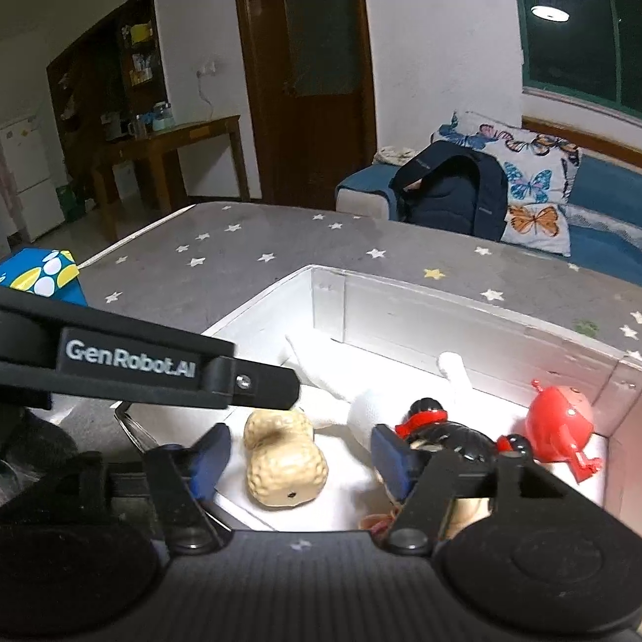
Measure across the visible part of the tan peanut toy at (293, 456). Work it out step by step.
Real size ~ 4.0 cm
Edges: (248, 460), (322, 454)
Size in pixels = sqrt((322 - 248)**2 + (460 - 454)**2) = 74 px
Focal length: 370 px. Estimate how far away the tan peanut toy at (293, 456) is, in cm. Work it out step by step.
Depth = focal length * real size / size in pixels = 370 * 4.0 / 74 = 20.0 cm
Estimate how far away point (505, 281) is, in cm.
38.0
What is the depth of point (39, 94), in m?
2.741
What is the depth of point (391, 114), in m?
1.667
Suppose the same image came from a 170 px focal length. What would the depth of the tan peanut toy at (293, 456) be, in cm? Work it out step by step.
Depth = focal length * real size / size in pixels = 170 * 4.0 / 74 = 9.2 cm
